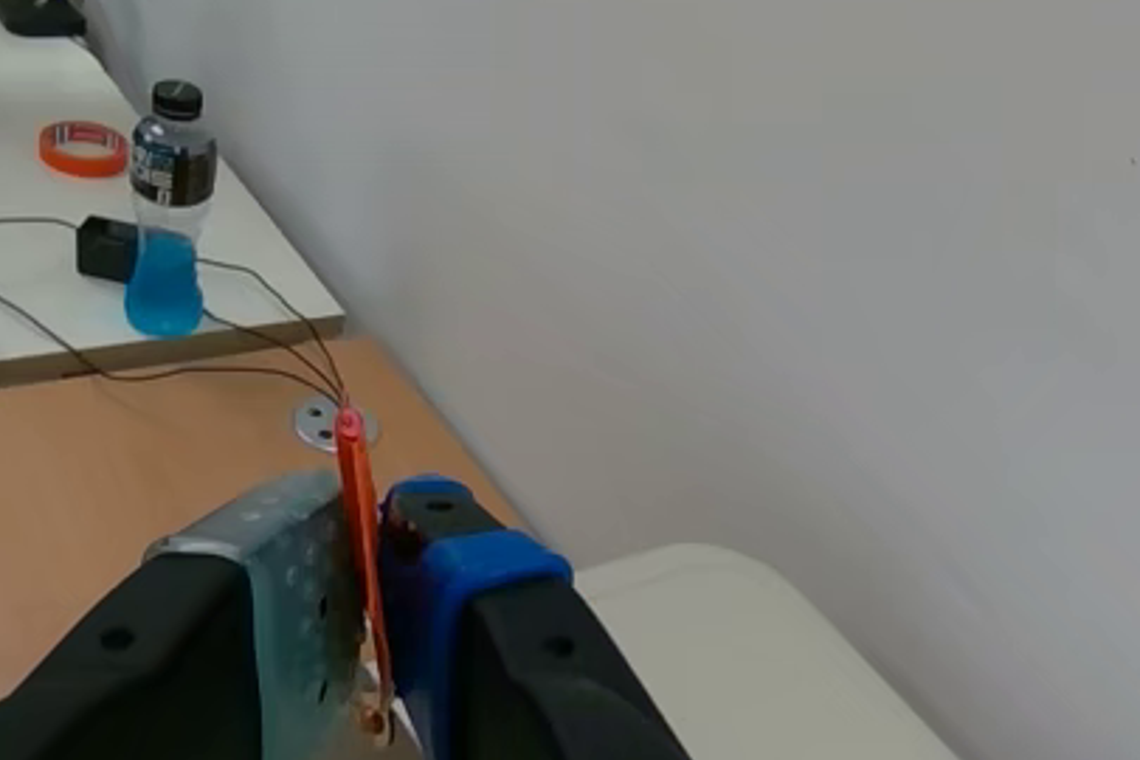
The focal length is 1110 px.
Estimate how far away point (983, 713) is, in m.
0.62
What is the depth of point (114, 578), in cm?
79.9
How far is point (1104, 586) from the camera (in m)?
0.55
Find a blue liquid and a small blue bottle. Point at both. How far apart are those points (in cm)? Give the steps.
Blue liquid: at (164, 302), depth ~ 99.6 cm
Small blue bottle: at (170, 147), depth ~ 88.4 cm
Gap in the image plane ~ 11.2 cm
Depth gap = 99.6 - 88.4 = 11.2 cm
Total distance = sqrt(gap in the image plane**2 + depth gap**2) = sqrt(11.2**2 + 11.2**2) = 15.8 cm
